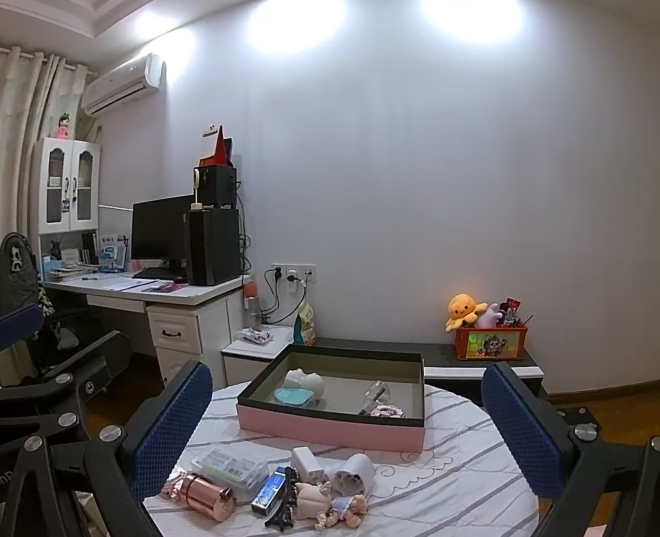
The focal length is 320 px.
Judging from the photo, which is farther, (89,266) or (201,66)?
(89,266)

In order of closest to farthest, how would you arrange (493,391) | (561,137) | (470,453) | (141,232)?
(493,391) < (470,453) < (561,137) < (141,232)

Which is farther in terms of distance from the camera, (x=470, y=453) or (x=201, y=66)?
(x=201, y=66)

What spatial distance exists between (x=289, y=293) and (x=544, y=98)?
1722mm

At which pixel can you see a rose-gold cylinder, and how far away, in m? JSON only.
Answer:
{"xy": [204, 491], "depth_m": 0.268}

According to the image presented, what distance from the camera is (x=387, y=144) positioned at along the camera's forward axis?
1.47 meters

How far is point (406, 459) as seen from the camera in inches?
14.48

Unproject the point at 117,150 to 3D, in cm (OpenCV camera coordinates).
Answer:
(-160.0, -88.1, 192.4)

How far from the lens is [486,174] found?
137.4 cm

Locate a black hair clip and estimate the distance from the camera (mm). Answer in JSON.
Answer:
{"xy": [285, 501], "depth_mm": 287}

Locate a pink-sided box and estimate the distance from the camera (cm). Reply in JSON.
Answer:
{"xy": [330, 430], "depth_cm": 40.5}

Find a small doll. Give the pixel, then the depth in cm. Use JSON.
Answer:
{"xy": [345, 506], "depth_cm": 27.1}

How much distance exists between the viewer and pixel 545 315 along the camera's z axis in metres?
1.38

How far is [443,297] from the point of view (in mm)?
1500

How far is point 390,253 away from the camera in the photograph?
1.54 metres

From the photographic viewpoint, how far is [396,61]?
1.40 m

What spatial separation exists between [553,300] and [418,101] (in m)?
1.21

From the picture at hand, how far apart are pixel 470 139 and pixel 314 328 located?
3.975ft

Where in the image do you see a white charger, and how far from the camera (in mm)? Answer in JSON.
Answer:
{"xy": [306, 461], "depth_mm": 332}

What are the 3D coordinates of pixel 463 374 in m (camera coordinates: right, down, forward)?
(0.543, 0.431, 1.190)

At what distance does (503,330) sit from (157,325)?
60.29 inches

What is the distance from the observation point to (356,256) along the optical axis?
1.58 metres

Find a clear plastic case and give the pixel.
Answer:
(230, 466)
